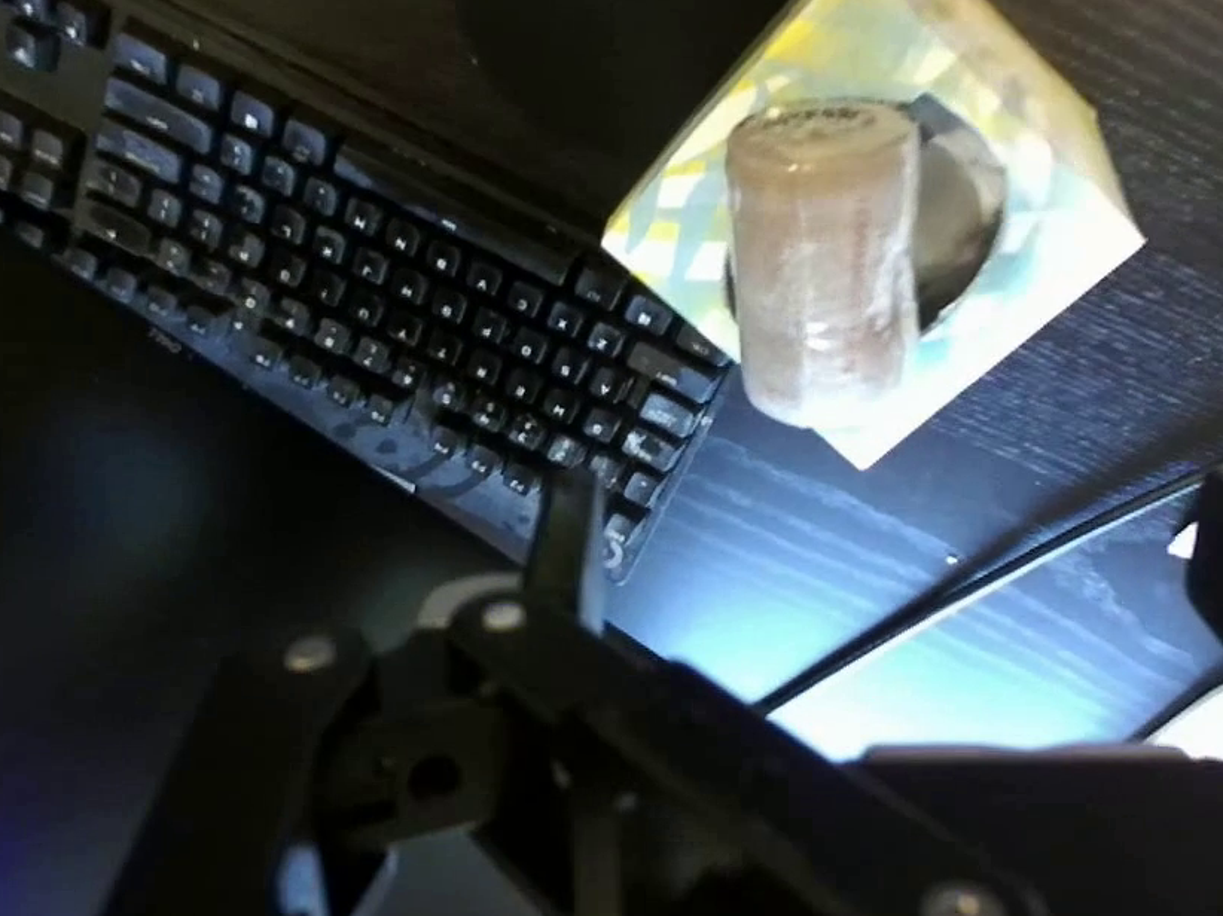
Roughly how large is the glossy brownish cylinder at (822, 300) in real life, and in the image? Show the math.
True size ≈ 9.3 cm
Opposite edges: (822, 101), (822, 427)
Size in the image = 427 - 101 = 326 px
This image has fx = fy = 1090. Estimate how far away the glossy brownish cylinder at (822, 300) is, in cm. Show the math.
Depth = focal length · true size / size in the image = 1090 · 9.3 / 326 = 31.1 cm
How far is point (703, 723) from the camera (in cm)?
9.2
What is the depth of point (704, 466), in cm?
52.1
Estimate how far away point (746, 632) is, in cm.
56.8
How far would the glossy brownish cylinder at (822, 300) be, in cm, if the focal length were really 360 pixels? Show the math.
Depth = focal length · true size / size in the image = 360 · 9.3 / 326 = 10.3 cm
